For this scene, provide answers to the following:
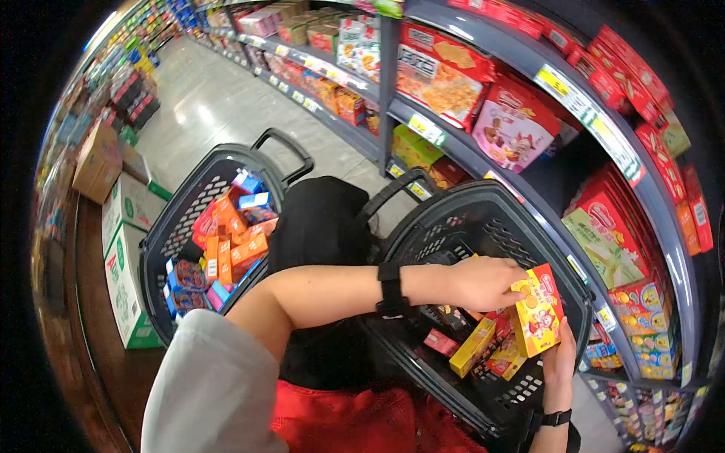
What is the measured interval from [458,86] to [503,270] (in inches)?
14.05

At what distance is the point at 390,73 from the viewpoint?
1.315 ft

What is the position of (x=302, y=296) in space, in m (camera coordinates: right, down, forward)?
(-0.085, 0.056, 0.226)

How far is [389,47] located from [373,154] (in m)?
0.450

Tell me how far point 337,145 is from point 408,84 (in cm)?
52.3

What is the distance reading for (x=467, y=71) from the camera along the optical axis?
31.4 centimetres

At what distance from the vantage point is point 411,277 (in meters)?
0.237

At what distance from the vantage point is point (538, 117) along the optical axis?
0.300 m

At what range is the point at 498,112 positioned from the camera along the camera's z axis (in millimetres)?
352

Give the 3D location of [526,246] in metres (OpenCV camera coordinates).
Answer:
(0.307, 0.007, 0.437)

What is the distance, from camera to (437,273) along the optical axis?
0.241m

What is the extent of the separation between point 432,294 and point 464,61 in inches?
15.07

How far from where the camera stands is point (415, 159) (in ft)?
2.159

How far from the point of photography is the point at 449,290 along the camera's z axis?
237 mm

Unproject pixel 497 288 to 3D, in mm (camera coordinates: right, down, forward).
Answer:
(131, 52, 244)

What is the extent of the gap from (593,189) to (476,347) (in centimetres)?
45.5

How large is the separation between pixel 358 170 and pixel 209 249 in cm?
60.0

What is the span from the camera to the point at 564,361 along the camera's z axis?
0.252 m
